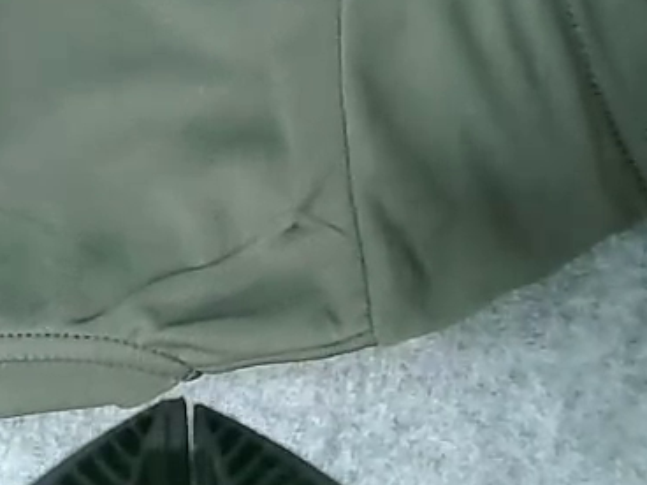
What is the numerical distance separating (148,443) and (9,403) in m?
0.108

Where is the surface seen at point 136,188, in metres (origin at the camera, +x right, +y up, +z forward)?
(-0.050, 0.015, 0.211)

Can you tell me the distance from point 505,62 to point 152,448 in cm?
13.7

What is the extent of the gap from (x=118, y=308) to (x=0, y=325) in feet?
0.101

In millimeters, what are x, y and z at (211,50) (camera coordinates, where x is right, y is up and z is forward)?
(-30, 51, 212)

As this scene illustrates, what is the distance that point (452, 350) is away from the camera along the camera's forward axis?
0.683 feet

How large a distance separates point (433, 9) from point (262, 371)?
0.103 metres

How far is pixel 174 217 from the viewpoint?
0.210 m

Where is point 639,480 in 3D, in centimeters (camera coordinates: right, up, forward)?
(7.7, -5.9, 20.3)

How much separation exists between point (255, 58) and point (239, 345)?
75 mm

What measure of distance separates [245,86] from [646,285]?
0.365ft

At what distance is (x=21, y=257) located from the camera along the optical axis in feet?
0.675

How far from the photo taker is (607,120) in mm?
200

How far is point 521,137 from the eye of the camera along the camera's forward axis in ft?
0.666

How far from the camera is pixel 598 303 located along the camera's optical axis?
0.204 metres

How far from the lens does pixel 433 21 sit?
8.14 inches

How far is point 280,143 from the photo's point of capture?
0.680 ft

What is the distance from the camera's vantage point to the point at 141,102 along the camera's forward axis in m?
0.213
